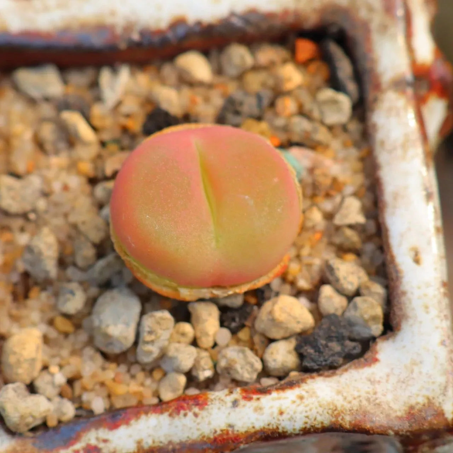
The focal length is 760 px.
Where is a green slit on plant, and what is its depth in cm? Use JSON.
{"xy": [208, 192], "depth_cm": 8.1}
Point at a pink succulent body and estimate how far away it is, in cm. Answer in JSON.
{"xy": [205, 211], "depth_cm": 8.0}
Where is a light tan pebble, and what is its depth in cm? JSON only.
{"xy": [115, 320], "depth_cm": 8.9}
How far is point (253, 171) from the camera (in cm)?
8.2
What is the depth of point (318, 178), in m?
0.100
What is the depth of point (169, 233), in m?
0.080
